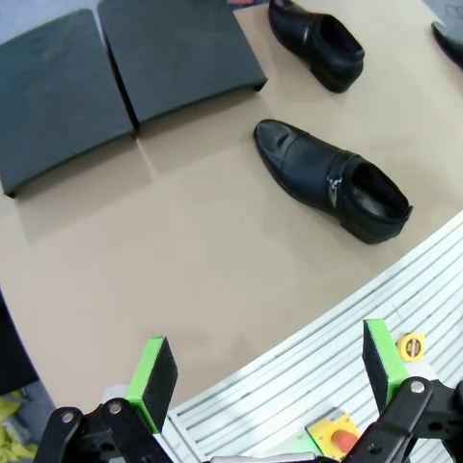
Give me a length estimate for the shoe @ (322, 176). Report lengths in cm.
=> Approximately 27.0cm
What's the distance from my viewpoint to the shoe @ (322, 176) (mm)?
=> Approximately 494mm
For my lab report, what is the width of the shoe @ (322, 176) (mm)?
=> Approximately 97mm
